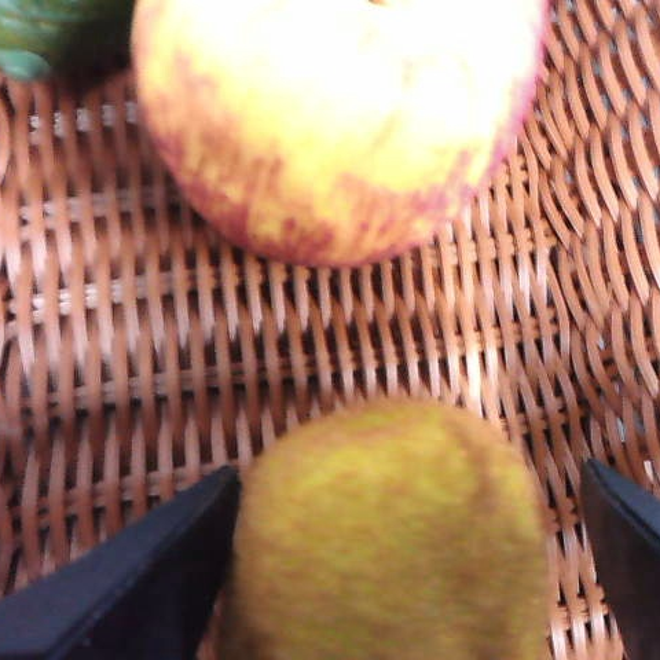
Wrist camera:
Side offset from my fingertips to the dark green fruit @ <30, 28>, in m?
0.072 left
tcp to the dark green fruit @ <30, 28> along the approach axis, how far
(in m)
0.024
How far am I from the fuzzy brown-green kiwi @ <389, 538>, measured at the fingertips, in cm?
3.4
